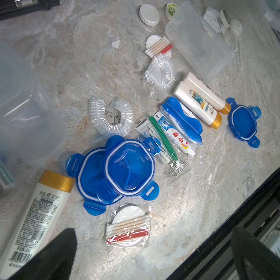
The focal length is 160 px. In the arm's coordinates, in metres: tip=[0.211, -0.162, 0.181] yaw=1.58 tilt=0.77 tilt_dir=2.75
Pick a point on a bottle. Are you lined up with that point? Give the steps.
Bottle: at (38, 219)
Going straight down, the gripper lands at: (115, 202)
Error right in the picture ≈ -0.097 m
Error up in the picture ≈ -0.014 m
Picture right, in the arm's axes = (cos(yaw), sin(yaw)) = (cos(1.58), sin(1.58)) = (-0.009, 1.000)
Picture up, in the arm's axes = (-sin(yaw), cos(yaw)) = (-1.000, -0.009)
Move = error right × picture right + error up × picture up = -0.097 × (-0.009, 1.000) + (-0.014) × (-1.000, -0.009) = (0.015, -0.097) m
New position = tip + move = (0.211, -0.162) + (0.015, -0.097) = (0.226, -0.259) m
Length of the move = √(0.015² + (-0.097)²) = 0.098 m
Lined up (within 0.02 m)? 0.098 ≥ 0.02, so no
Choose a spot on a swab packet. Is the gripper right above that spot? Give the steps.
Swab packet: at (128, 226)
Going straight down, the gripper lands at: (115, 202)
Error right in the picture ≈ 0.023 m
Error up in the picture ≈ -0.038 m
Picture right, in the arm's axes = (cos(yaw), sin(yaw)) = (cos(1.58), sin(1.58)) = (-0.009, 1.000)
Picture up, in the arm's axes = (-sin(yaw), cos(yaw)) = (-1.000, -0.009)
Move = error right × picture right + error up × picture up = 0.023 × (-0.009, 1.000) + (-0.038) × (-1.000, -0.009) = (0.038, 0.023) m
New position = tip + move = (0.211, -0.162) + (0.038, 0.023) = (0.249, -0.139) m
Length of the move = √(0.038² + 0.023²) = 0.044 m
Lined up (within 0.02 m)? 0.044 ≥ 0.02, so no
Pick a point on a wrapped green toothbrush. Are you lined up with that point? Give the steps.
Wrapped green toothbrush: at (161, 136)
Going straight down, the gripper lands at: (115, 202)
Error right in the picture ≈ 0.079 m
Error up in the picture ≈ 0.105 m
Picture right, in the arm's axes = (cos(yaw), sin(yaw)) = (cos(1.58), sin(1.58)) = (-0.009, 1.000)
Picture up, in the arm's axes = (-sin(yaw), cos(yaw)) = (-1.000, -0.009)
Move = error right × picture right + error up × picture up = 0.079 × (-0.009, 1.000) + 0.105 × (-1.000, -0.009) = (-0.106, 0.078) m
New position = tip + move = (0.211, -0.162) + (-0.106, 0.078) = (0.105, -0.084) m
Length of the move = √((-0.106)² + 0.078²) = 0.132 m
Lined up (within 0.02 m)? 0.132 ≥ 0.02, so no
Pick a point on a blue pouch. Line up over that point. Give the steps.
Blue pouch: at (183, 120)
Going straight down, the gripper lands at: (115, 202)
Error right in the picture ≈ 0.128 m
Error up in the picture ≈ 0.141 m
Picture right, in the arm's axes = (cos(yaw), sin(yaw)) = (cos(1.58), sin(1.58)) = (-0.009, 1.000)
Picture up, in the arm's axes = (-sin(yaw), cos(yaw)) = (-1.000, -0.009)
Move = error right × picture right + error up × picture up = 0.128 × (-0.009, 1.000) + 0.141 × (-1.000, -0.009) = (-0.142, 0.127) m
New position = tip + move = (0.211, -0.162) + (-0.142, 0.127) = (0.069, -0.035) m
Length of the move = √((-0.142)² + 0.127²) = 0.191 m
Already lined up (within 0.02 m)? 0.191 ≥ 0.02, so no
